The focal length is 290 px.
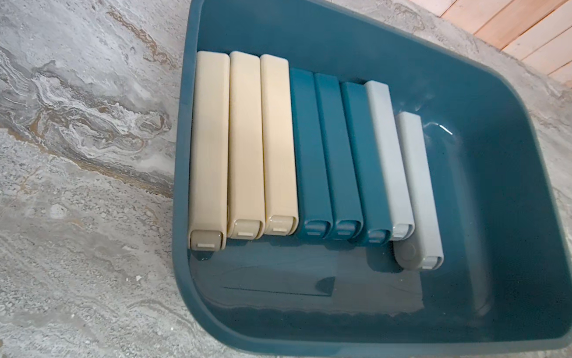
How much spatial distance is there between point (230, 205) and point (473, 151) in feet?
0.961

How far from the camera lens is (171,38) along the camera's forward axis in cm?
26.6

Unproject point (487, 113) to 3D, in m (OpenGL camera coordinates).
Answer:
(0.196, 0.058, -0.347)

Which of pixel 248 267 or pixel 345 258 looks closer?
pixel 248 267

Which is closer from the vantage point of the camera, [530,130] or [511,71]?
[530,130]

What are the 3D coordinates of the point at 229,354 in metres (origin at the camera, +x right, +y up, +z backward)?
(-0.041, -0.119, -0.198)

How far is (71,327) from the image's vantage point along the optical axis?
157 mm

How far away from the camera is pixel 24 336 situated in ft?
0.471

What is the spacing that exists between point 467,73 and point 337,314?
0.785ft

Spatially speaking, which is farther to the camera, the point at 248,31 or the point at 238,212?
the point at 248,31

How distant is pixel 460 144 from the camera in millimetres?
374

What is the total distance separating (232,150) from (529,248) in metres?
0.290

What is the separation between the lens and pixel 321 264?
0.844 ft

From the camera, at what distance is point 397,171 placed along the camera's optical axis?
0.275m

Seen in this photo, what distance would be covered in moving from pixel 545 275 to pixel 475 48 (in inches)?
12.94

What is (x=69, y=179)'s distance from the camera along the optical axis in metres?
0.186

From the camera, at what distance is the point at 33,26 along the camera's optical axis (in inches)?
8.30

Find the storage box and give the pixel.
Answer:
[365,349]
